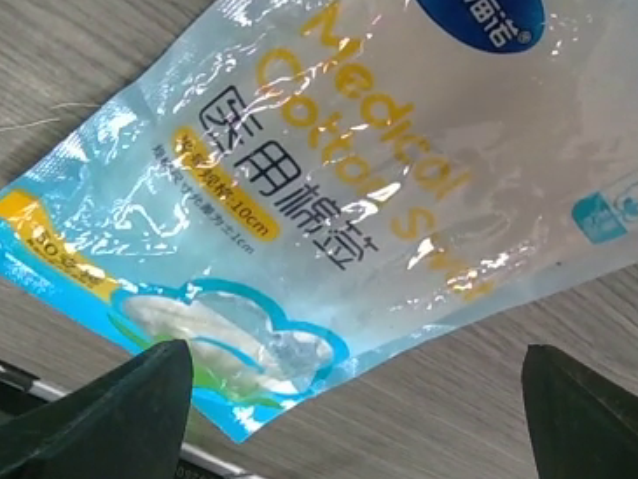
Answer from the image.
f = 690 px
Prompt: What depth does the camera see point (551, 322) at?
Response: ~170 millimetres

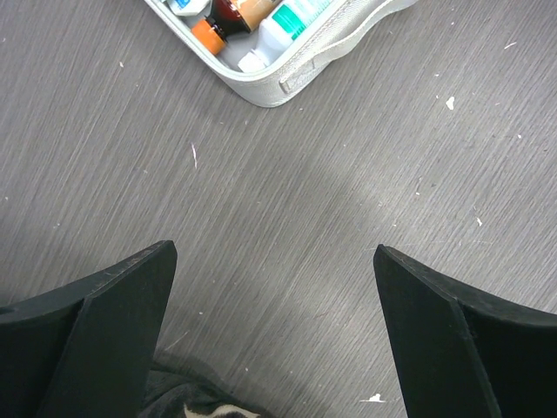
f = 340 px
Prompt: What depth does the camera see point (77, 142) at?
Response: ~362 millimetres

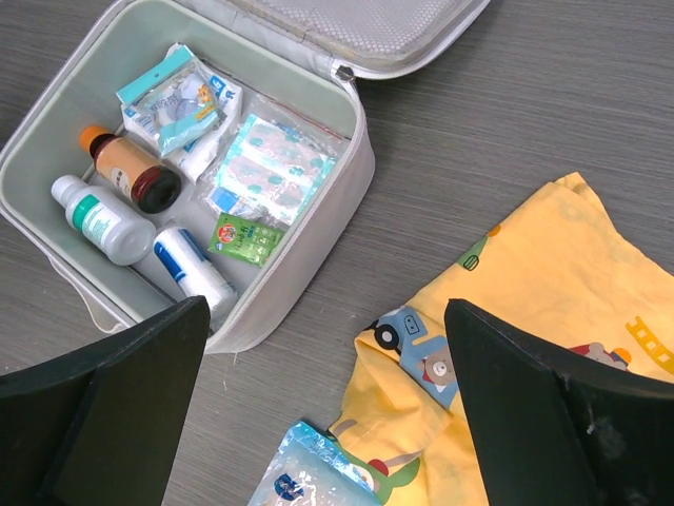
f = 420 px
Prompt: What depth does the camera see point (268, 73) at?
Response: ~342 millimetres

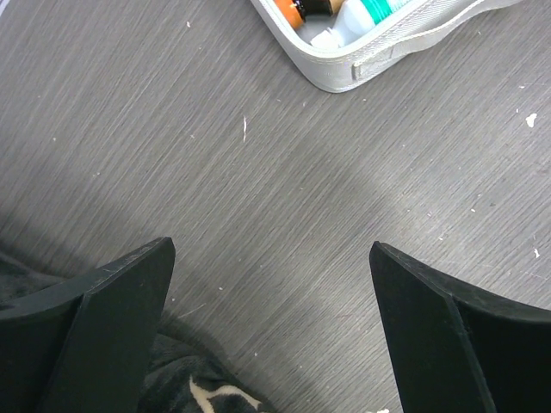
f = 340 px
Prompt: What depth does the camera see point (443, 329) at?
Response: ~85 millimetres

